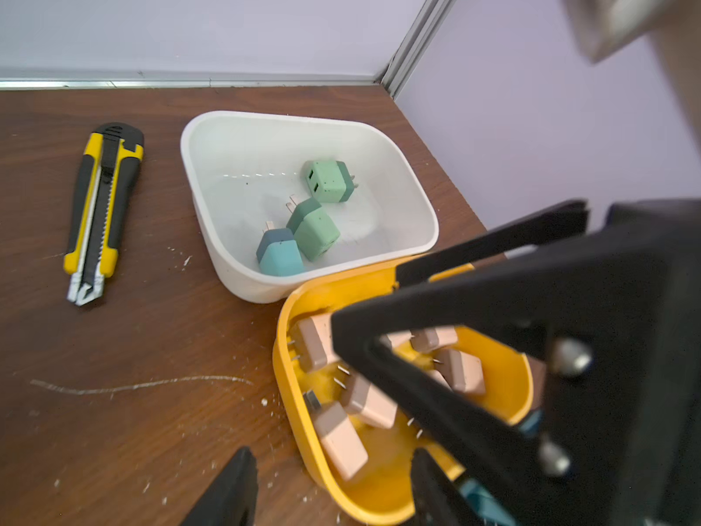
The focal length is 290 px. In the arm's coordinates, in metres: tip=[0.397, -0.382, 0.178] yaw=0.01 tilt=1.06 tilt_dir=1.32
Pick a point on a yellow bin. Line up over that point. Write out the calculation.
Yellow bin: pixel (341, 289)
Spot straight below the gripper: (241, 464)
Gap right in the image ~ 0.060 m
Gap up in the image ~ 0.124 m
Image right, in the arm's axes = (cos(yaw), sin(yaw)) = (cos(0.01), sin(0.01)) = (1.000, 0.010)
Image up, in the arm's axes = (-sin(yaw), cos(yaw)) = (-0.010, 1.000)
Move = gap right * image right + gap up * image up = 0.060 * (1.000, 0.010) + 0.124 * (-0.010, 1.000) = (0.059, 0.125) m
Target = tip + move = (0.397, -0.382) + (0.059, 0.125) = (0.456, -0.257) m
Distance to move = sqrt(0.059**2 + 0.125**2) = 0.138 m
Lined up before the move (within 0.02 m)? 0.138 >= 0.02, so no
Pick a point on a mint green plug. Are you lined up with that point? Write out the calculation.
Mint green plug: pixel (315, 231)
Spot straight below the gripper: (241, 464)
Gap right in the image ~ 0.037 m
Gap up in the image ~ 0.184 m
Image right, in the arm's axes = (cos(yaw), sin(yaw)) = (cos(0.01), sin(0.01)) = (1.000, 0.010)
Image up, in the arm's axes = (-sin(yaw), cos(yaw)) = (-0.010, 1.000)
Move = gap right * image right + gap up * image up = 0.037 * (1.000, 0.010) + 0.184 * (-0.010, 1.000) = (0.035, 0.184) m
Target = tip + move = (0.397, -0.382) + (0.035, 0.184) = (0.432, -0.198) m
Distance to move = sqrt(0.035**2 + 0.184**2) = 0.187 m
Lined up (within 0.02 m)? 0.187 >= 0.02, so no
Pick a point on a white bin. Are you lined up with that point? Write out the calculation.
White bin: pixel (245, 152)
Spot straight below the gripper: (241, 464)
Gap right in the image ~ -0.040 m
Gap up in the image ~ 0.259 m
Image right, in the arm's axes = (cos(yaw), sin(yaw)) = (cos(0.01), sin(0.01)) = (1.000, 0.010)
Image up, in the arm's axes = (-sin(yaw), cos(yaw)) = (-0.010, 1.000)
Move = gap right * image right + gap up * image up = -0.040 * (1.000, 0.010) + 0.259 * (-0.010, 1.000) = (-0.043, 0.259) m
Target = tip + move = (0.397, -0.382) + (-0.043, 0.259) = (0.354, -0.123) m
Distance to move = sqrt((-0.043)**2 + 0.259**2) = 0.263 m
Lined up (within 0.02 m)? 0.263 >= 0.02, so no
